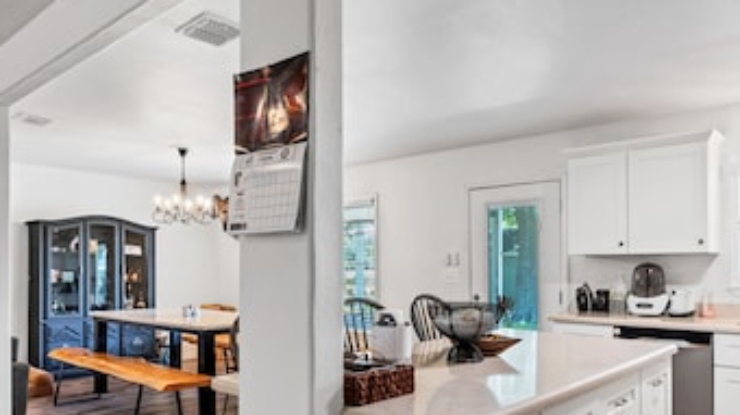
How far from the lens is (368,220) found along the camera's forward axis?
6.51 metres

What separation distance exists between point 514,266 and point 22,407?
388 cm

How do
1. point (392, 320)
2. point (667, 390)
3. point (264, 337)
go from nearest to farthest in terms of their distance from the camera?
point (264, 337)
point (392, 320)
point (667, 390)

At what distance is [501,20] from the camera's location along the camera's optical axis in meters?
2.89

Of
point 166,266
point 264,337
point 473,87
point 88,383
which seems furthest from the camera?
point 166,266

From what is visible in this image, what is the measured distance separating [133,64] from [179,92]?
499mm

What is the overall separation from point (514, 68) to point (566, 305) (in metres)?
2.24

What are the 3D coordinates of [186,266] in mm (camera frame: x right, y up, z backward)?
(-2411, -807, -7979)

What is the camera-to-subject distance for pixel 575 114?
4.46 metres

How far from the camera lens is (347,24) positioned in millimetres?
2969

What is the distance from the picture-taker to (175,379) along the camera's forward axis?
404cm

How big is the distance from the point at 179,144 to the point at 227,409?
242cm

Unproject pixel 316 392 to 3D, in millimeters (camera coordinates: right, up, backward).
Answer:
(-128, -455, -1428)

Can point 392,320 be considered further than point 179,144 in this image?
No

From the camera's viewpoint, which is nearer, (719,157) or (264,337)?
(264,337)

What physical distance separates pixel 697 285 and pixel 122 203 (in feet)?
20.9

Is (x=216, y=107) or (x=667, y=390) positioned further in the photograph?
(x=216, y=107)

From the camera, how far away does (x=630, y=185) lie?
425 centimetres

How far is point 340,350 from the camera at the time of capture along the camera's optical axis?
1.52 meters

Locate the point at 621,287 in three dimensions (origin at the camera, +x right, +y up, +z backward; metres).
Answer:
(1.94, -0.63, -4.49)

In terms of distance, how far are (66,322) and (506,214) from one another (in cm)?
476

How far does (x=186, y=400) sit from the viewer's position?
5.28 metres

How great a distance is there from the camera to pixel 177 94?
409 cm
